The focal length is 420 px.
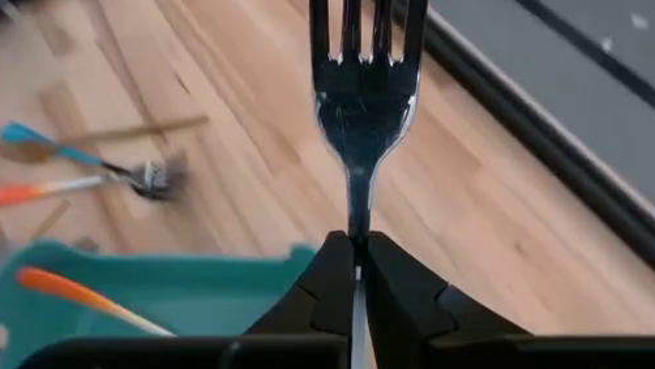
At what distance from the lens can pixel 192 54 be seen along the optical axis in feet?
1.320

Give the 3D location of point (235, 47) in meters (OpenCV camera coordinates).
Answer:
(-0.089, -0.133, 0.404)

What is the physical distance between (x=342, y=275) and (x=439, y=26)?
0.359 meters

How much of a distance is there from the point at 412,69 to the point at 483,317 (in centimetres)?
5.7

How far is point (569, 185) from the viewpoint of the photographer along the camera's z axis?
32.9cm

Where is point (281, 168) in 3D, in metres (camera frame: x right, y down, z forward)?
(-0.038, -0.013, 0.347)

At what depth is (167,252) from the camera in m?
0.320

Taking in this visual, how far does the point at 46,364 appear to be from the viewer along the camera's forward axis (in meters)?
0.034

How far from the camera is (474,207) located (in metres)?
0.326

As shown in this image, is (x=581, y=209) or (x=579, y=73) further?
(x=579, y=73)

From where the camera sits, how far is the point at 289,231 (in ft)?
1.063

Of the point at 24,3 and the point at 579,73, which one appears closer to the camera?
the point at 24,3

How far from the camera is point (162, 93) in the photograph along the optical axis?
0.384 metres

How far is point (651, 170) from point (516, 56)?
530mm

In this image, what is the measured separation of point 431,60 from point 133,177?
28.2cm

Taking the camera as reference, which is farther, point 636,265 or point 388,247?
point 636,265

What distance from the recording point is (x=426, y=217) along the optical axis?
32.5cm
